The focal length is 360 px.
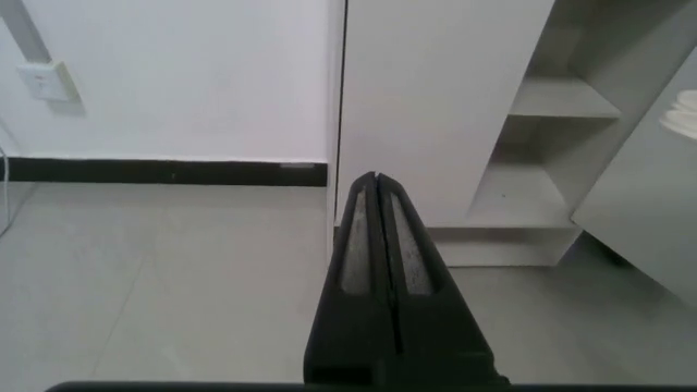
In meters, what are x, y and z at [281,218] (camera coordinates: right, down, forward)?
(-0.126, 0.039, 0.704)

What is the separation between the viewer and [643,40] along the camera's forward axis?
0.469 meters

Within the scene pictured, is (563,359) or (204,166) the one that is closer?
(563,359)

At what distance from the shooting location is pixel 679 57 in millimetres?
422

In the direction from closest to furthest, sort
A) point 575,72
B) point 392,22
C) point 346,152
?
point 392,22
point 346,152
point 575,72

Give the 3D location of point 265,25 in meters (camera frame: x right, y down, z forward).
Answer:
(-0.127, -0.276, 0.566)

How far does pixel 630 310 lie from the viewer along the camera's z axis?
62.6 cm

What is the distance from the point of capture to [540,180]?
2.136ft

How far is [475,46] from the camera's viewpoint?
38.1 cm

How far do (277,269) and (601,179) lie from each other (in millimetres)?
532

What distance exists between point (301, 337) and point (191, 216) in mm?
326

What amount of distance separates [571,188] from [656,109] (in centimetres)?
18.8

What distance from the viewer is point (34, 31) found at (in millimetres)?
553

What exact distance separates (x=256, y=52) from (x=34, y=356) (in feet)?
1.833

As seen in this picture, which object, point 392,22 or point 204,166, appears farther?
point 204,166

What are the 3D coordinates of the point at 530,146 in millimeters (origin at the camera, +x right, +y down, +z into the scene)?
(372, -104, 708)

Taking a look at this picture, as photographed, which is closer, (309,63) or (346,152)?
(346,152)

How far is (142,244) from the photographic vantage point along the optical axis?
0.640 meters

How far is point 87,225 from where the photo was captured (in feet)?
2.161

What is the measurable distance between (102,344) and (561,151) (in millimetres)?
800

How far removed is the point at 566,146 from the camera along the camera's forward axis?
0.607 metres

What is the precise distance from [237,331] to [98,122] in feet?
1.525

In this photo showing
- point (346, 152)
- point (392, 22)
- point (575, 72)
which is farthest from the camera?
point (575, 72)
